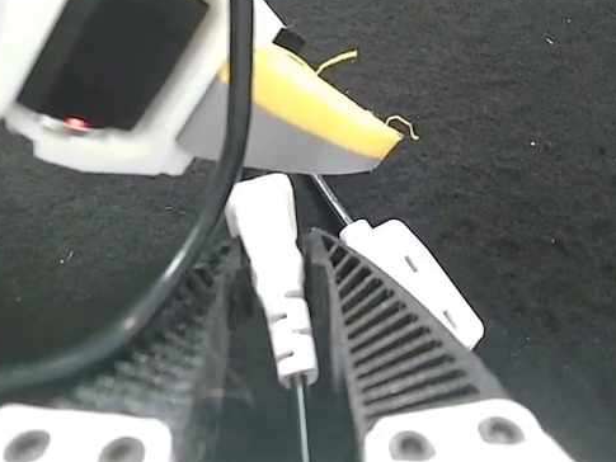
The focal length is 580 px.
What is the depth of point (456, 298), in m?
0.181
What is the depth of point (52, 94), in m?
0.088
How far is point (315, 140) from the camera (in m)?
0.122
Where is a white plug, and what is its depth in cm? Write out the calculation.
Pixel: (261, 215)
Edges: (256, 179), (286, 386)
Span in pixels = √((286 − 256)² + (386 − 179)²) = 209 px
True span ≈ 4.4 cm
Distance from the camera = focal length × true span / span in pixels = 580 × 4.4 / 209 = 12.2 cm
